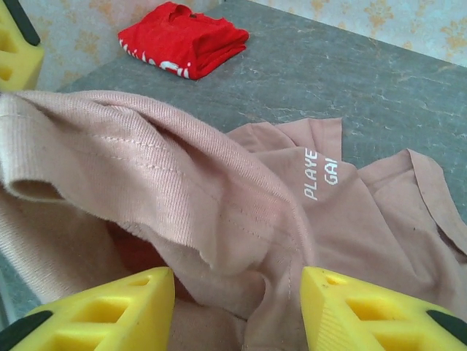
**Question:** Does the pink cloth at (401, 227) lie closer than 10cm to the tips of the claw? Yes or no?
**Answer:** no

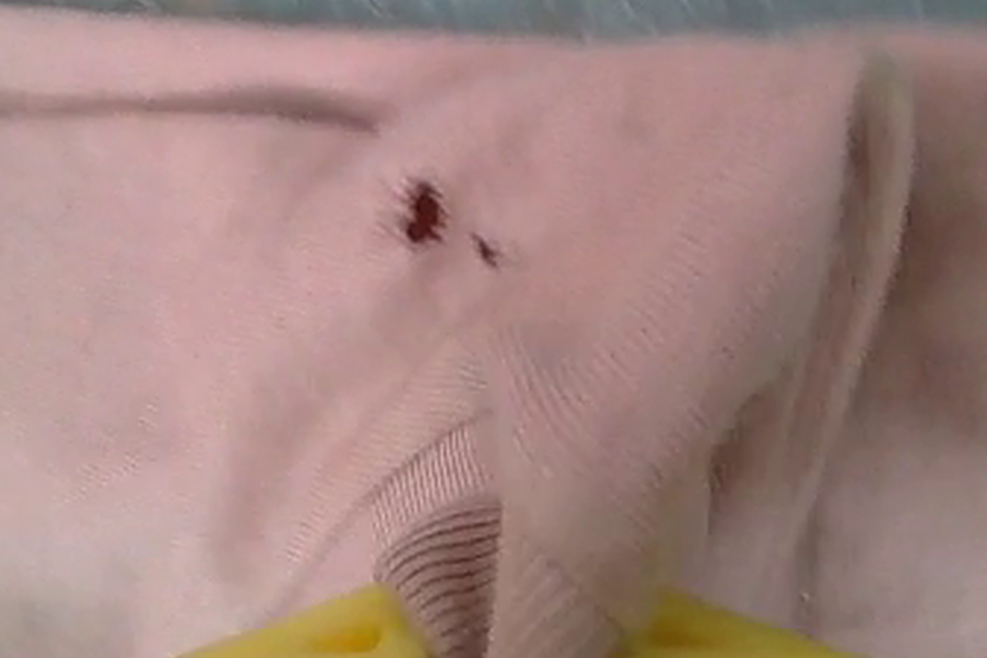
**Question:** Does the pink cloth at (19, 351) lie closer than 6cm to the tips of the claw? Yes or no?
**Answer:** no

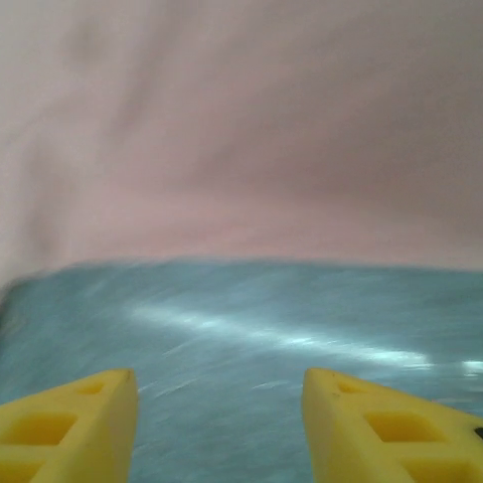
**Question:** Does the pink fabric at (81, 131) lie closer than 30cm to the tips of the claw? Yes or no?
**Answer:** yes

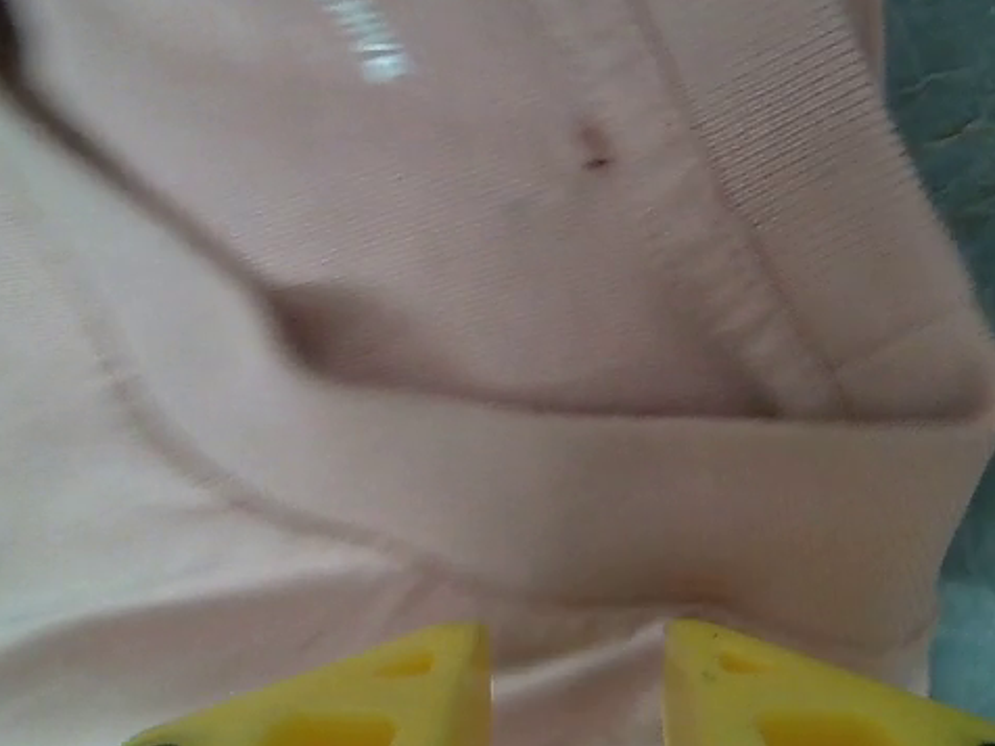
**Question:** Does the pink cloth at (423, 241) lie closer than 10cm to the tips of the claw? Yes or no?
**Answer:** yes

